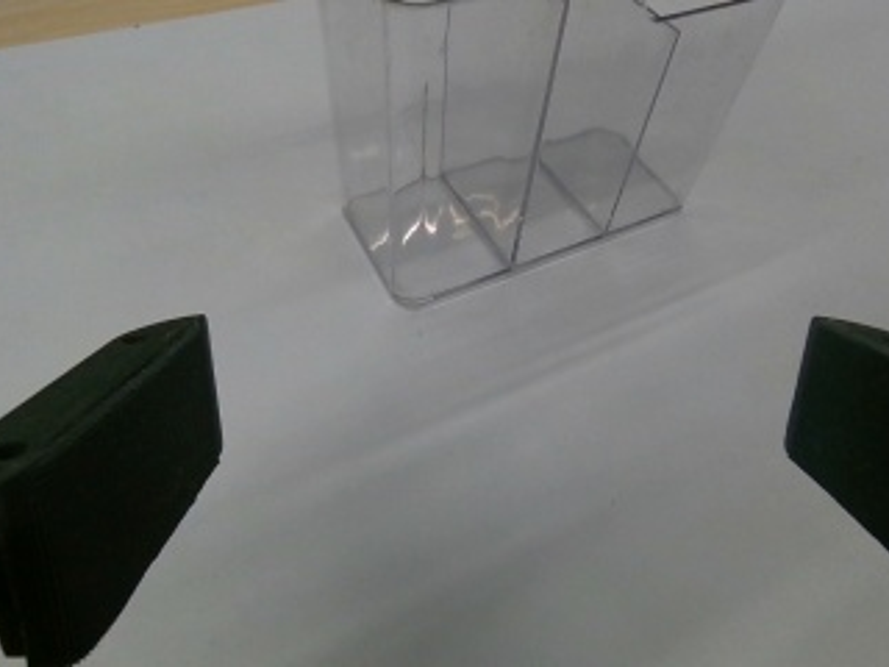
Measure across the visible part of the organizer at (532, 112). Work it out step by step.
Actual size ≈ 13.2 cm
Opposite edges: (340, 152), (707, 152)
Size in the image = 707 - 340 = 367 px
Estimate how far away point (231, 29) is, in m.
0.298
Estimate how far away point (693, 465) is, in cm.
17.8
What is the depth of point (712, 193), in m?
0.251
